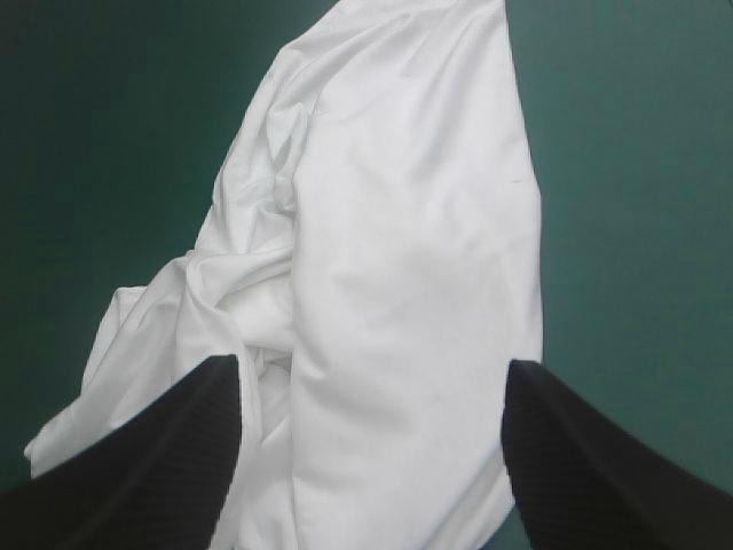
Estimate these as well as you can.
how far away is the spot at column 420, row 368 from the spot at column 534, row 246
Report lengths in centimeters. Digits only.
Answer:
10.9
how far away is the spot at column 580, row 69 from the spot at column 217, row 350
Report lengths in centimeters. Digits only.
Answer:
35.1
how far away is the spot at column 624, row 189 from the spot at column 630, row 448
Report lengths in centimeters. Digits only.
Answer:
34.0
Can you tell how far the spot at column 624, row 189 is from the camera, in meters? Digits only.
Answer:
0.388
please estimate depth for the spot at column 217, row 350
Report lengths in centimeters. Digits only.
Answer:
28.8
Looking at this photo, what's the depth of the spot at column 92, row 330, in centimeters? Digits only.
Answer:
35.8
